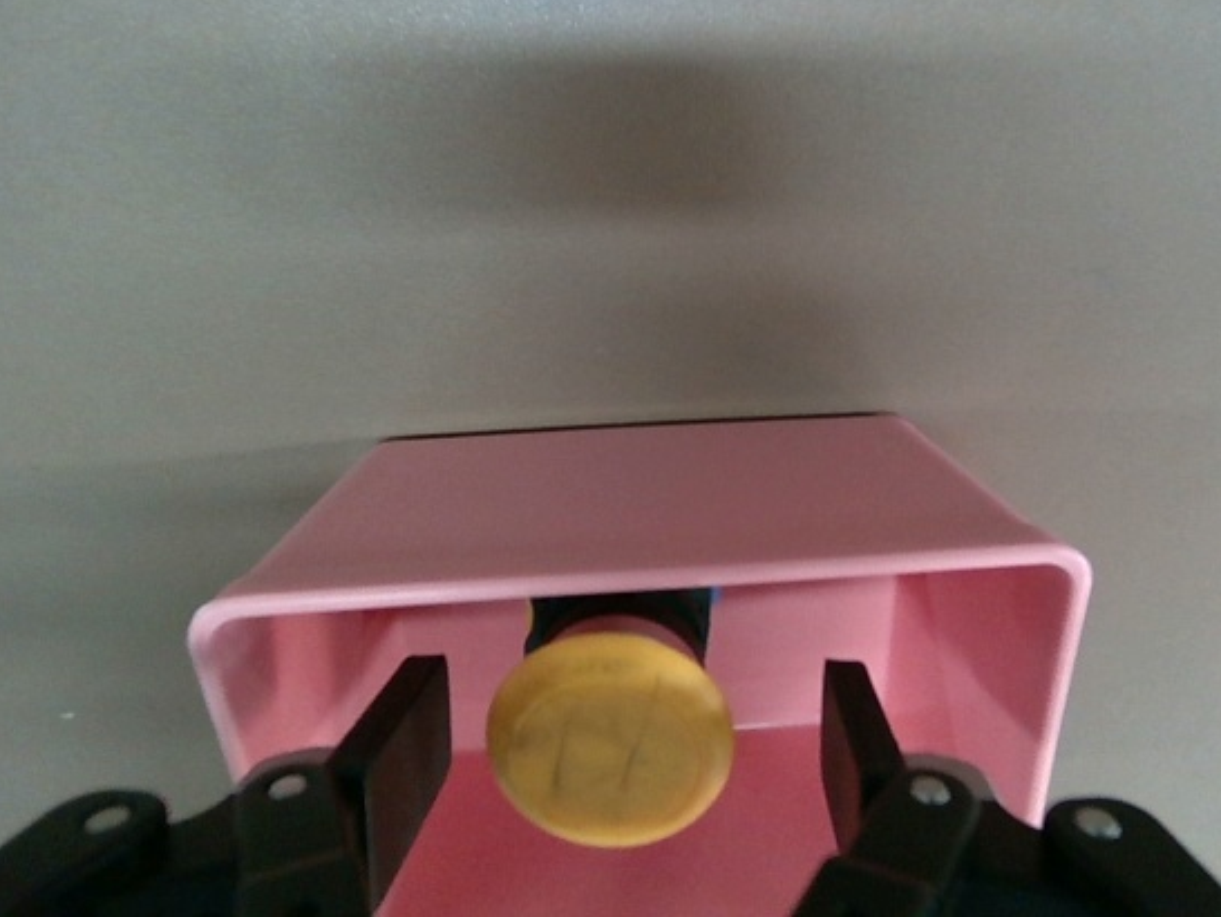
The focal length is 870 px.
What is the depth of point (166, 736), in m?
0.22
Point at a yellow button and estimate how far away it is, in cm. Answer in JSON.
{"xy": [609, 745], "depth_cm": 13.0}
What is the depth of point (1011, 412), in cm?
21.1
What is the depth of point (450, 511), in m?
0.16
